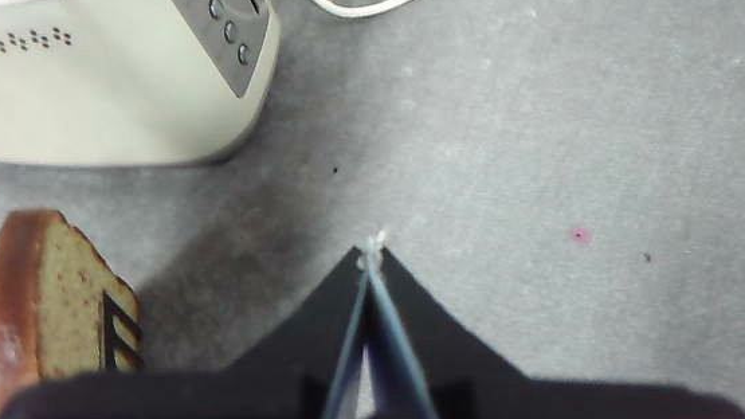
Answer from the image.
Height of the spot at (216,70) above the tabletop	8.7cm.
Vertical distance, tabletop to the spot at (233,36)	8.5cm.
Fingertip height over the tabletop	22.4cm.
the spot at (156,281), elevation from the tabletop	0.0cm.
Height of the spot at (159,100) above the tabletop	9.5cm.
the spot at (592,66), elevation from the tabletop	0.0cm.
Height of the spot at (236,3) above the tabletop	9.4cm.
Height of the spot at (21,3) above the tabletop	18.1cm.
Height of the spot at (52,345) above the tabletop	12.8cm.
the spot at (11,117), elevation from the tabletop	9.6cm.
